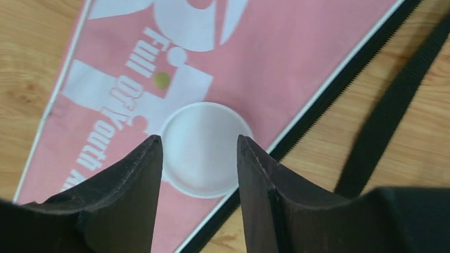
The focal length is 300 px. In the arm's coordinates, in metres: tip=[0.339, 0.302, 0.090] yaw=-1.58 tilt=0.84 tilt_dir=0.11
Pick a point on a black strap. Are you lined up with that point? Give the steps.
Black strap: pixel (380, 125)
Going straight down, the gripper lands at: (202, 129)
Error right in the image: about 0.120 m
Error up in the image: about 0.002 m
Image right, in the arm's axes = (cos(yaw), sin(yaw)) = (cos(-1.58), sin(-1.58)) = (-0.009, -1.000)
Image up, in the arm's axes = (-sin(yaw), cos(yaw)) = (1.000, -0.009)
Move = error right * image right + error up * image up = 0.120 * (-0.009, -1.000) + 0.002 * (1.000, -0.009) = (0.001, -0.120) m
New position = tip + move = (0.339, 0.302) + (0.001, -0.120) = (0.340, 0.182) m
Distance to move = sqrt(0.001^2 + (-0.120)^2) = 0.120 m
Lined up (within 0.02 m)? 0.120 >= 0.02, so no
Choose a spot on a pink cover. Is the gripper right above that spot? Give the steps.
Pink cover: pixel (229, 23)
Going straight down, the gripper lands at: (202, 129)
Error right in the image: about 0.018 m
Error up in the image: about 0.070 m
Image right, in the arm's axes = (cos(yaw), sin(yaw)) = (cos(-1.58), sin(-1.58)) = (-0.009, -1.000)
Image up, in the arm's axes = (-sin(yaw), cos(yaw)) = (1.000, -0.009)
Move = error right * image right + error up * image up = 0.018 * (-0.009, -1.000) + 0.070 * (1.000, -0.009) = (0.070, -0.019) m
New position = tip + move = (0.339, 0.302) + (0.070, -0.019) = (0.409, 0.283) m
Distance to move = sqrt(0.070^2 + (-0.019)^2) = 0.073 m
Lined up (within 0.02 m)? 0.073 >= 0.02, so no
